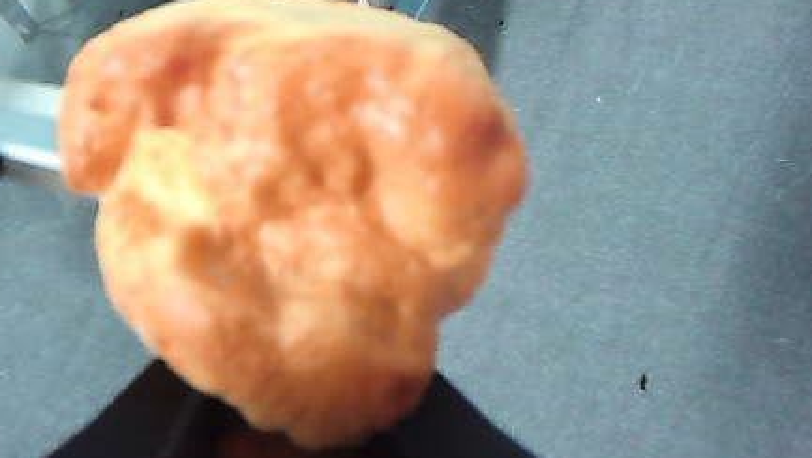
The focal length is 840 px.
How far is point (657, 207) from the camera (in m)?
0.334
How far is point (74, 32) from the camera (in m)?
0.477
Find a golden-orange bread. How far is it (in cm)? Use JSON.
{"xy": [304, 167], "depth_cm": 8.1}
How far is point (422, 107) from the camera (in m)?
0.081
